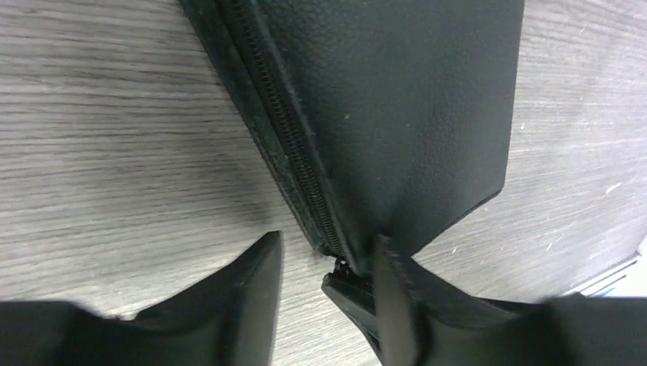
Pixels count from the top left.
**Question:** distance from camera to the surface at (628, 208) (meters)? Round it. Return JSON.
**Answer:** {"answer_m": 0.43}

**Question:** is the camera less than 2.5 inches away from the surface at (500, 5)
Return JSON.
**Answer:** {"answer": false}

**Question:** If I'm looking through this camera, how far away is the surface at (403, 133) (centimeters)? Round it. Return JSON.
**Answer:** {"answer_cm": 13}

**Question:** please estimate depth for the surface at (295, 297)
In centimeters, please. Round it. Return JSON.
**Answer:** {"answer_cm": 19}

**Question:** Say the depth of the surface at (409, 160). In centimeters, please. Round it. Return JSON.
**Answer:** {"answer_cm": 14}

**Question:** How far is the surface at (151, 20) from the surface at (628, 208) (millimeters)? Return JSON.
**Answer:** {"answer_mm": 520}

